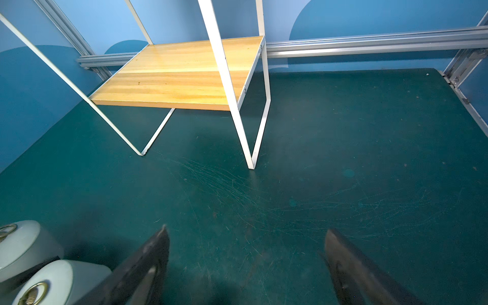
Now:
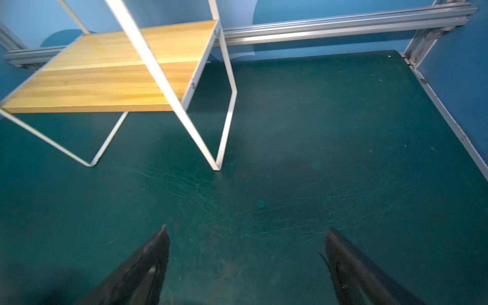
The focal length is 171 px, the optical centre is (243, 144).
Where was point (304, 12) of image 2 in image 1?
[341, 30]
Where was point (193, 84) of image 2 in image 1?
[245, 89]
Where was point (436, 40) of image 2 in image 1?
[481, 60]
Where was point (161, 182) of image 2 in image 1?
[201, 175]
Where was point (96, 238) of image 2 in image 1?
[145, 215]
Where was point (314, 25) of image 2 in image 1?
[350, 42]
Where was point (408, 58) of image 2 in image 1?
[448, 77]
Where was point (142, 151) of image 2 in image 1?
[185, 147]
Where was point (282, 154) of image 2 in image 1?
[314, 160]
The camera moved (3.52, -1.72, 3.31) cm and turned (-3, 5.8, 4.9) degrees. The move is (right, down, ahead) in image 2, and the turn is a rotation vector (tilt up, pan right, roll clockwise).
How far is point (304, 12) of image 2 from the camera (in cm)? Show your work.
Same point in image 1: (341, 30)
Lens distortion: small, but non-square pixels can throw off triangulation
Depth ~ 41.9 cm
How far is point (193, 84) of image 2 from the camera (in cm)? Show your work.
Same point in image 1: (245, 89)
Lens distortion: small
Corrected for the turn = (245, 89) rotated by (3, -5.8, -4.9) degrees = (222, 79)
Disparity in x = 222 - 193 = 29 px
Pixels from centre = 222 - 243 = -21 px
Depth = (focal length * move right - pixels from centre * move ahead) / disparity = (171 * 3.52 - (-21) * 3.31) / 29 = (601.92 - (-69.51)) / 29 = 671.43 / 29 = 23.2 cm
